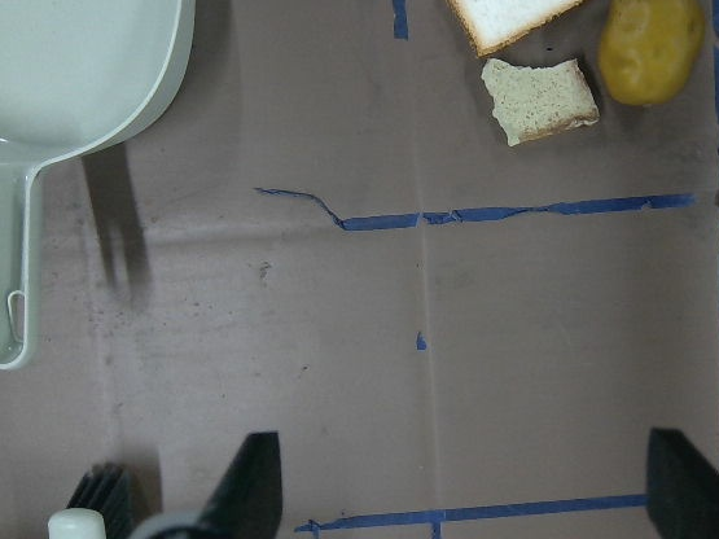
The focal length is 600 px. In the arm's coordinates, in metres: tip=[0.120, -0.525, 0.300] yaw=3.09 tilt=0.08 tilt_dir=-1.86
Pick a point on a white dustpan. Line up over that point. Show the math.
White dustpan: pixel (96, 7)
Spot straight below the gripper: (427, 289)
Gap right in the picture: about -0.237 m
Gap up in the picture: about 0.215 m
Picture right, in the arm's axes = (cos(yaw), sin(yaw)) = (cos(3.09), sin(3.09)) = (-0.999, 0.052)
Picture up, in the arm's axes = (-sin(yaw), cos(yaw)) = (-0.052, -0.999)
Move = gap right * picture right + gap up * picture up = -0.237 * (-0.999, 0.052) + 0.215 * (-0.052, -0.999) = (0.226, -0.227) m
Goal = tip + move = (0.120, -0.525) + (0.226, -0.227) = (0.346, -0.752) m
Length of the move = sqrt(0.226^2 + (-0.227)^2) = 0.320 m
Lined up already (within 0.02 m)? 0.320 >= 0.02, so no
